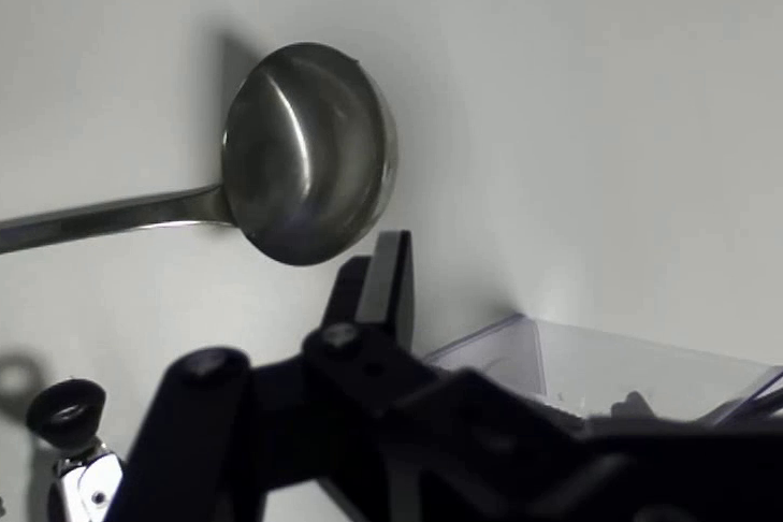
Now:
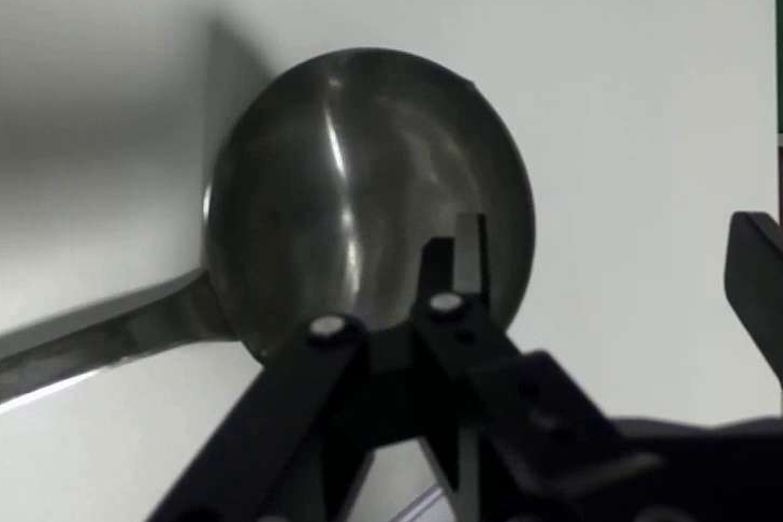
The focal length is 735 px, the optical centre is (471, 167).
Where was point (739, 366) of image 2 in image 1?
out of view
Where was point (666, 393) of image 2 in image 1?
[725, 313]
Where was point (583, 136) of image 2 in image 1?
[608, 96]
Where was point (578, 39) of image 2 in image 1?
[597, 21]
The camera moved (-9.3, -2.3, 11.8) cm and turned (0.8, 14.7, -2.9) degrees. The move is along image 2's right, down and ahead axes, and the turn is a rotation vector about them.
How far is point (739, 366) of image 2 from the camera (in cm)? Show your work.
In image 1: out of view, so can't triangulate
Depth ≈ 67.6 cm
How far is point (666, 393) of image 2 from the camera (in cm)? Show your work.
In image 1: (725, 313)
Lens distortion: small
Without the rotation = (725, 313) rotated by (-0.8, -14.7, 2.9) degrees = (520, 323)
Disparity in x = 520 - 666 = -146 px
Pixels from centre = 520 - 471 = 49 px
Depth = (focal length * move right - pixels from centre * move ahead) / disparity = (735 * (-9.3) - 49 * 11.8) / (-146) = (-6835.5 - 578.2) / (-146) = -7413.7 / (-146) = 50.8 cm
